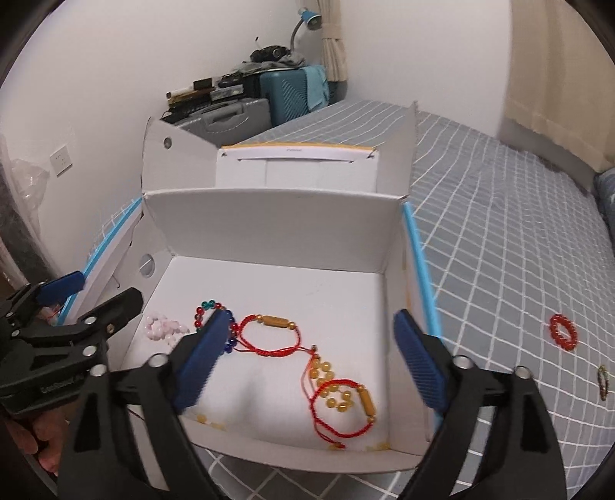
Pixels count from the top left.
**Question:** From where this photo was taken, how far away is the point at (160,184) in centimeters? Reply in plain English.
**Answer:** The distance between the lens and the point at (160,184) is 28.7 centimeters.

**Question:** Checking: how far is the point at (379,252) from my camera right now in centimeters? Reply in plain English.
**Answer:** The camera is separated from the point at (379,252) by 27.9 centimeters.

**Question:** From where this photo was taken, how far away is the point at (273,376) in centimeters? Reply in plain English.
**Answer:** The distance between the lens and the point at (273,376) is 21.5 centimeters.

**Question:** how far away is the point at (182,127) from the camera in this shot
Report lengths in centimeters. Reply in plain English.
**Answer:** Looking through the camera, the point at (182,127) is about 62.1 centimeters away.

